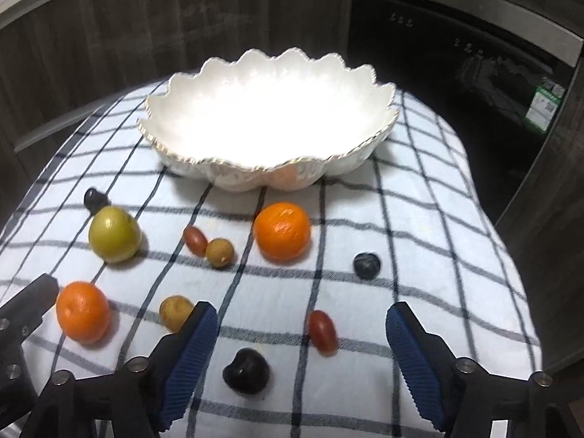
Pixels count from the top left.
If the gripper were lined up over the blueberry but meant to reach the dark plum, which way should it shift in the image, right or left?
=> left
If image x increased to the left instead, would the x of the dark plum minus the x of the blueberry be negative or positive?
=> positive
